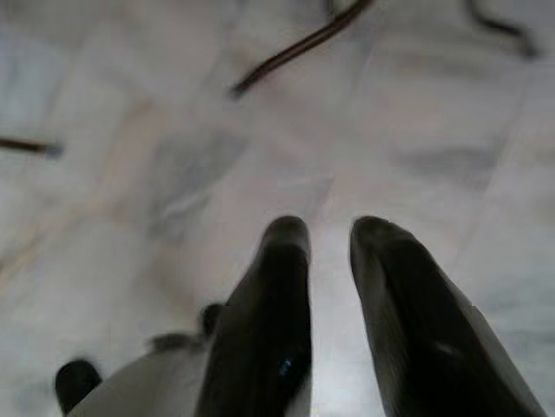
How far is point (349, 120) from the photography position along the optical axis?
76.8 centimetres

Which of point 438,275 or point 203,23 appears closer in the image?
point 438,275

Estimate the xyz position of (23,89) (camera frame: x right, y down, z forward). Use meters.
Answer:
(-0.583, -0.263, 0.792)

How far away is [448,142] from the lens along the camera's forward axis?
0.779m

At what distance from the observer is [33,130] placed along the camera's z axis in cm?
77.3

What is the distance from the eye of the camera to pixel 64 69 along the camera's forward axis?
2.617 feet

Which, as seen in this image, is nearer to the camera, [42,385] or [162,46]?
[42,385]

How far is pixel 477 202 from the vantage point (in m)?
0.726

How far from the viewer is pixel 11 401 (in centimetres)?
62.3

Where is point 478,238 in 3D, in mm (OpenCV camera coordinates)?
(398, 68, 698)

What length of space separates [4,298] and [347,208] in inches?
26.52

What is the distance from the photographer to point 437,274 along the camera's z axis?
0.237 feet

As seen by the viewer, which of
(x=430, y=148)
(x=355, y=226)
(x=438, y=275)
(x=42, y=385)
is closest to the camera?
(x=438, y=275)

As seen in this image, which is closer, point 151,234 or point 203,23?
point 151,234

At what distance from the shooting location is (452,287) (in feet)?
0.237

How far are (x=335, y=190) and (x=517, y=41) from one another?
588 millimetres

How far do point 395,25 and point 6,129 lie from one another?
3.036 feet

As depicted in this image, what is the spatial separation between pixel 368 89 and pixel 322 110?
129 millimetres

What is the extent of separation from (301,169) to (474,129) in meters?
0.417

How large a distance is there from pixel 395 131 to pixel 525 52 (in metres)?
0.378

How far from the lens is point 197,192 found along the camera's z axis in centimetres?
69.0

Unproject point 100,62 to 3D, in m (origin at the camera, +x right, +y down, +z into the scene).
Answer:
(-0.412, -0.325, 0.799)

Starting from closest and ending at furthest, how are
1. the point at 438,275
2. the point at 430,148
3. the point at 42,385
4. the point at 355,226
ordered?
the point at 438,275 < the point at 355,226 < the point at 42,385 < the point at 430,148
